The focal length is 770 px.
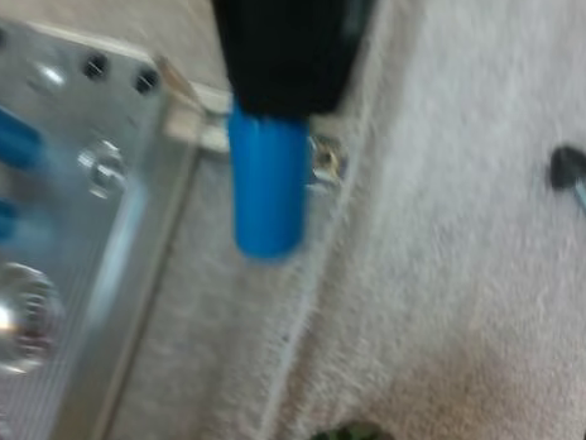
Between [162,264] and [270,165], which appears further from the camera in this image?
[162,264]

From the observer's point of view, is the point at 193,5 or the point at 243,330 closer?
the point at 243,330

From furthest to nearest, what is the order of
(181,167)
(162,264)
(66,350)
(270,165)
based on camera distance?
(162,264) > (181,167) > (66,350) > (270,165)

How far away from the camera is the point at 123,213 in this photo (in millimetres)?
294

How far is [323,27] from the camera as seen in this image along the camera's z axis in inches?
5.41

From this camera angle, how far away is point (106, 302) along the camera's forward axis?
0.975ft

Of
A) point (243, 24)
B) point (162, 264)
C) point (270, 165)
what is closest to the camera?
point (243, 24)

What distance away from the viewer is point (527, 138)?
321 millimetres

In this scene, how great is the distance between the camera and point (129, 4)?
1.215 ft

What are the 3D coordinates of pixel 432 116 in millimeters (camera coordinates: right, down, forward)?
(60, -44, 332)

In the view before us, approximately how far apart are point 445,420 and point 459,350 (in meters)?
0.029

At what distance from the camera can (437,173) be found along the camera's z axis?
1.075ft

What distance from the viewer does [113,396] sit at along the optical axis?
32.3 cm

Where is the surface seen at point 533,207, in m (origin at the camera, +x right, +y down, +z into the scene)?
(0.100, -0.005, 0.317)

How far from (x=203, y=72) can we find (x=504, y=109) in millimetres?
136

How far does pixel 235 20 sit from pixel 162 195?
7.40 inches

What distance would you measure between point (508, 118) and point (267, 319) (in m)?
0.134

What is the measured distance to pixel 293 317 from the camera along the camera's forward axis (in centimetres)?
33.2

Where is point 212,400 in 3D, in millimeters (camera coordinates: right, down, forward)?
(-35, 78, 334)

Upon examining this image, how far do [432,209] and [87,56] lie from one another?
15.2 centimetres

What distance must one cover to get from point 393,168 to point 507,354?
9.2cm

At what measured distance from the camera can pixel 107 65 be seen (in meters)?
0.303

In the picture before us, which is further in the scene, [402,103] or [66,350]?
[402,103]
